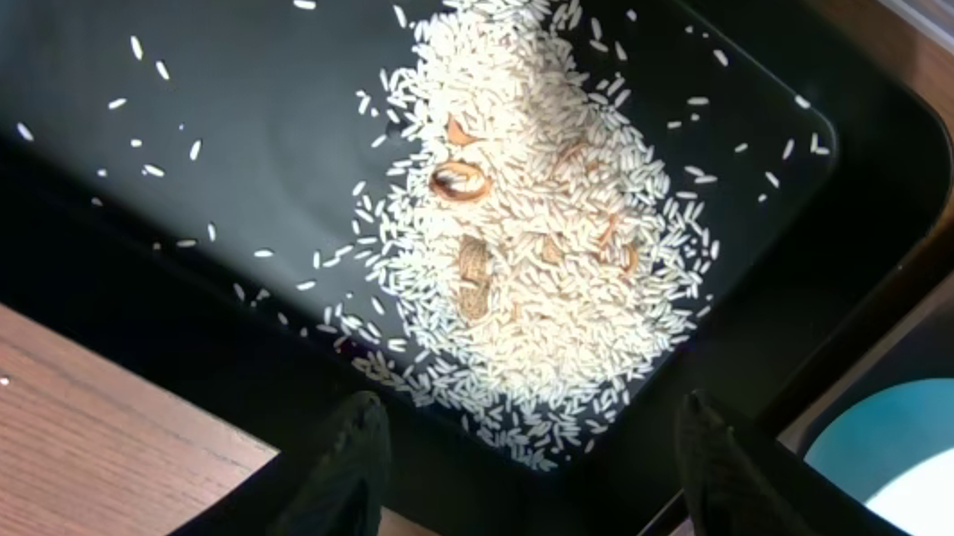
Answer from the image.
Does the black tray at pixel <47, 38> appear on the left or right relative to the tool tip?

left

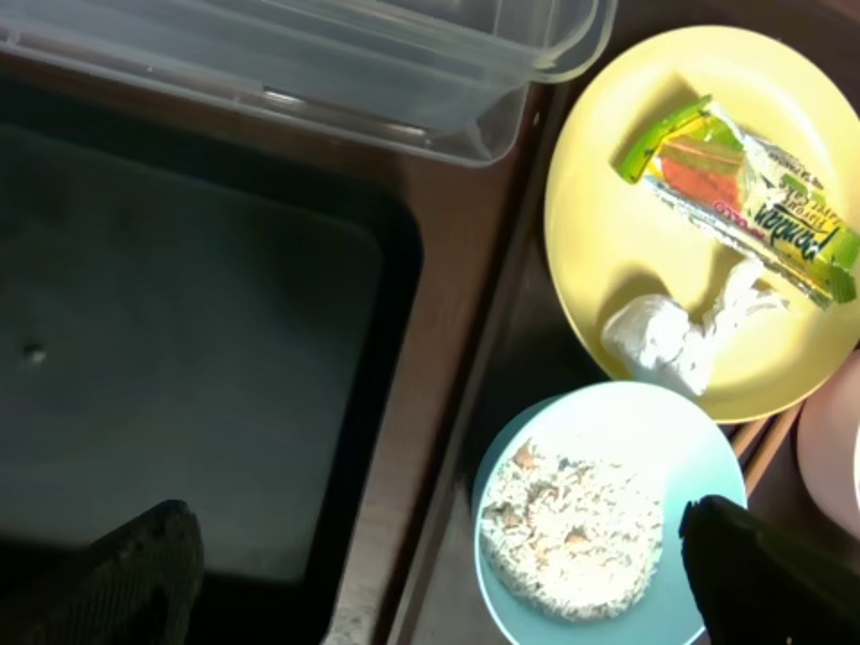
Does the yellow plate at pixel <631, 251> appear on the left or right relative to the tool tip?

right

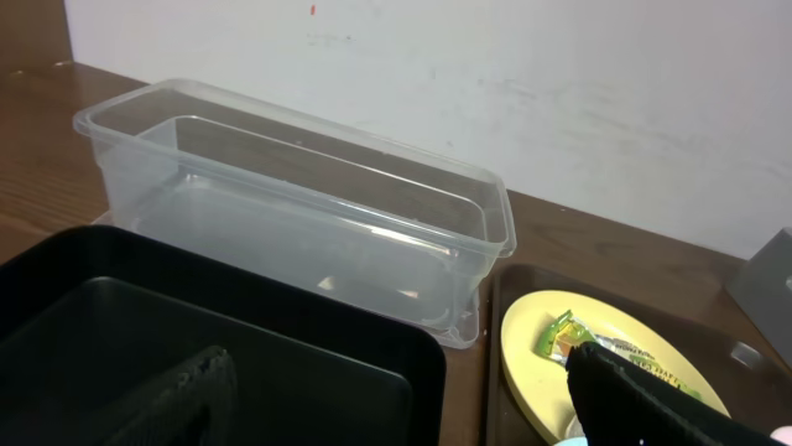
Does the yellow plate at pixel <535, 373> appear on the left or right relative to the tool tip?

right

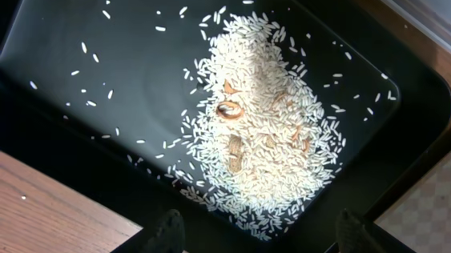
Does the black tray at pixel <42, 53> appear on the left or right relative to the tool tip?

left

